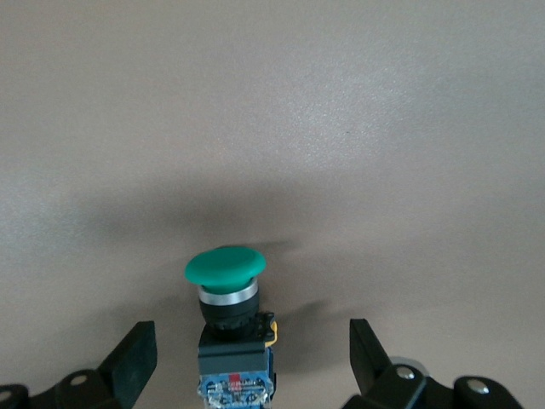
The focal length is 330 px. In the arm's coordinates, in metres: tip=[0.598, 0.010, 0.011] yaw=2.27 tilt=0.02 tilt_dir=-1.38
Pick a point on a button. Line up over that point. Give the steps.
Button: at (226, 267)
Spot straight below the gripper: (252, 325)
Gap right in the picture ≈ -0.012 m
Gap up in the picture ≈ 0.031 m
Picture right, in the arm's axes = (cos(yaw), sin(yaw)) = (cos(2.27), sin(2.27)) = (-0.644, 0.765)
Picture up, in the arm's axes = (-sin(yaw), cos(yaw)) = (-0.765, -0.644)
Move = gap right · picture right + gap up · picture up = -0.012 · (-0.644, 0.765) + 0.031 · (-0.765, -0.644) = (-0.016, -0.029) m
Goal = tip + move = (0.598, 0.010) + (-0.016, -0.029) = (0.582, -0.019) m
Distance to move = √((-0.016)² + (-0.029)²) = 0.033 m
Lined up before the move (within 0.02 m)? 0.033 ≥ 0.02, so no
